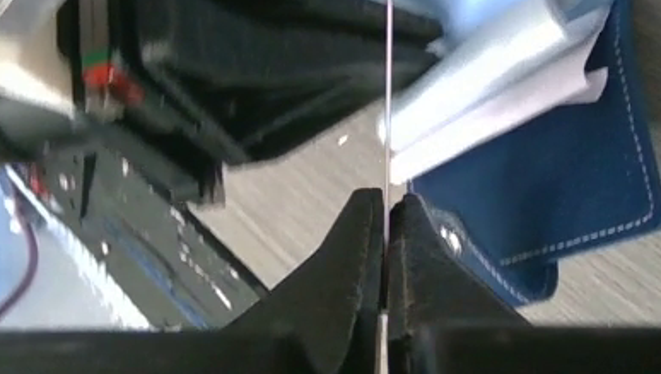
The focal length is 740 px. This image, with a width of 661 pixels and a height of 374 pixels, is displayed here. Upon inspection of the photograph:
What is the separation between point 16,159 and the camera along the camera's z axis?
0.233 metres

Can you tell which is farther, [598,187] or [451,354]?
[598,187]

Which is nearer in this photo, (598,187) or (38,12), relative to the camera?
(38,12)

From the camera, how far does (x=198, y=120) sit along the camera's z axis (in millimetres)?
221

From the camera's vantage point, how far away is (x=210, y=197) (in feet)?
0.847

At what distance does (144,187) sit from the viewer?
47.7cm

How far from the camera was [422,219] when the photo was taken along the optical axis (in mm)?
123

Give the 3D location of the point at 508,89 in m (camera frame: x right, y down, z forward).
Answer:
(0.054, -0.030, 0.219)

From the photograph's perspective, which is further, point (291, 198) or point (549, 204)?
point (291, 198)

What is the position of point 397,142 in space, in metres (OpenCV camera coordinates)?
(0.024, -0.016, 0.257)

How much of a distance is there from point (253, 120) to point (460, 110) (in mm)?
67

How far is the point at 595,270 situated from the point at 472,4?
10.5 cm

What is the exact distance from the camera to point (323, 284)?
0.313 ft

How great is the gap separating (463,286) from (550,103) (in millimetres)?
132

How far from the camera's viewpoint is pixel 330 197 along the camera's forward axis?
13.95 inches

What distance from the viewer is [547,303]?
0.923 feet

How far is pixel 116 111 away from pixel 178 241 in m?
0.282

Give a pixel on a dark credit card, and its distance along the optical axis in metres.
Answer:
(386, 91), 0.255 metres
